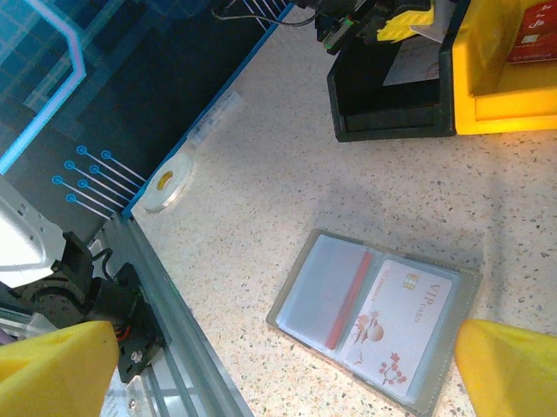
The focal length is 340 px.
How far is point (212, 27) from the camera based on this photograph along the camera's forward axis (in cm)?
70.5

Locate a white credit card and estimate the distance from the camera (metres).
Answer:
[396,325], 0.245 metres

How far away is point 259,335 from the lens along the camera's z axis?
0.33 metres

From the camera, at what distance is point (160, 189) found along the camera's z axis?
620 millimetres

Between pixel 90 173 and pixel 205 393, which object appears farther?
pixel 90 173

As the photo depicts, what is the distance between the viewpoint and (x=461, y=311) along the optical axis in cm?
22.6

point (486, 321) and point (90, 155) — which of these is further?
point (90, 155)

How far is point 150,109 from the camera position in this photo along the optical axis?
69.6cm

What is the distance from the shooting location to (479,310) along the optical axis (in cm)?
22.6

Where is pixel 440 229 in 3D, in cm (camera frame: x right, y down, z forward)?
(12.9, 1.4, 27.2)

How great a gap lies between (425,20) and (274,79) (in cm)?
33.2

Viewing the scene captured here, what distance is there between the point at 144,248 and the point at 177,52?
1.321 feet

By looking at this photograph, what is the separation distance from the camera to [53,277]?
1.204 ft

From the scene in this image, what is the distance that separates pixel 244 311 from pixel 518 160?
0.28 metres

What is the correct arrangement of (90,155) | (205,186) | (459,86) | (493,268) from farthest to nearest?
(90,155), (205,186), (459,86), (493,268)

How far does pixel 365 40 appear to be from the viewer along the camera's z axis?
31.5cm

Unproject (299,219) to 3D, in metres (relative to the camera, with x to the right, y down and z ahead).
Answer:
(0.022, 0.008, 0.376)

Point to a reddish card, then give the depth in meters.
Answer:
[349,300], 0.277 meters

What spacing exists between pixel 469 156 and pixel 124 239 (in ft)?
1.89
